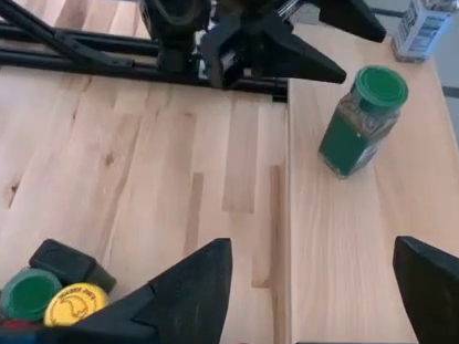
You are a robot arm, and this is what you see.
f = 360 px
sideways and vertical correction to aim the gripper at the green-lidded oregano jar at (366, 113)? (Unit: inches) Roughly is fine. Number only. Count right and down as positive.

2, -1

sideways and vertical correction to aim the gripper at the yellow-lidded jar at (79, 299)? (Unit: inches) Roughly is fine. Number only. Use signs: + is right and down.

-7, 5

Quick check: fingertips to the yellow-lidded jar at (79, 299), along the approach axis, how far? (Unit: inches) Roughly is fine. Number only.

6

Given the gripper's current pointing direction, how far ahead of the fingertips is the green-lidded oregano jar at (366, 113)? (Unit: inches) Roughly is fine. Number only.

8

